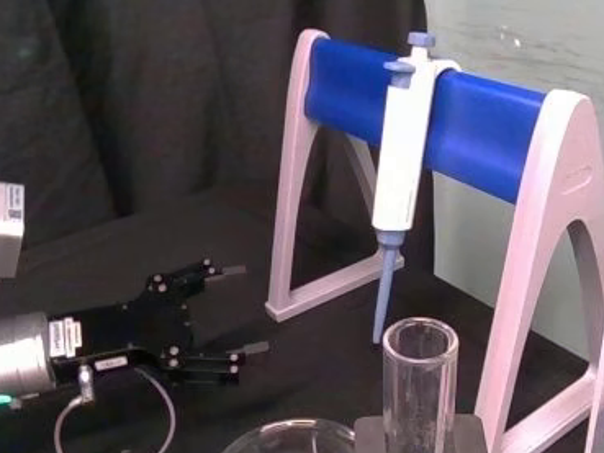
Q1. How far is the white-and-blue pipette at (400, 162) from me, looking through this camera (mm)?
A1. 446 millimetres.

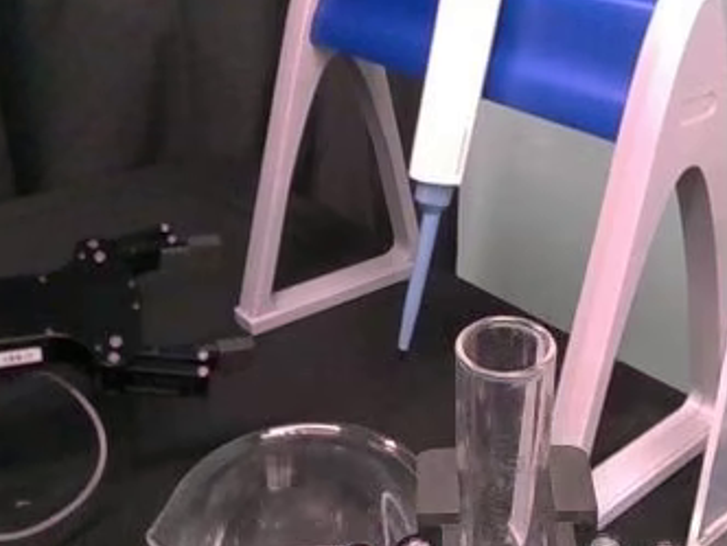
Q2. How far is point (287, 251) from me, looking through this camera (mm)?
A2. 753 millimetres.

